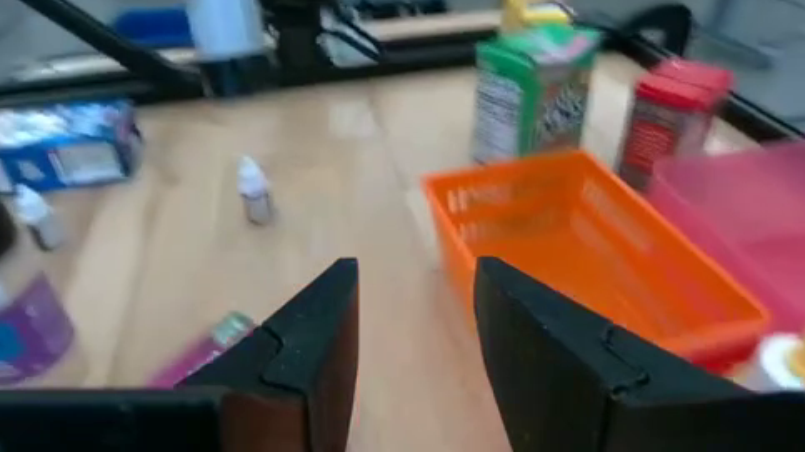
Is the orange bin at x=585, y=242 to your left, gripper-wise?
no

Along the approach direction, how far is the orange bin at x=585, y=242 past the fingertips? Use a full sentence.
Only counting the approach direction, the orange bin at x=585, y=242 is forward of the fingertip plane by 21.6 cm.

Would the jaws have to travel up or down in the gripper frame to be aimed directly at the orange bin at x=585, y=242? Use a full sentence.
In the tool frame, the vertical direction toward the orange bin at x=585, y=242 is down.

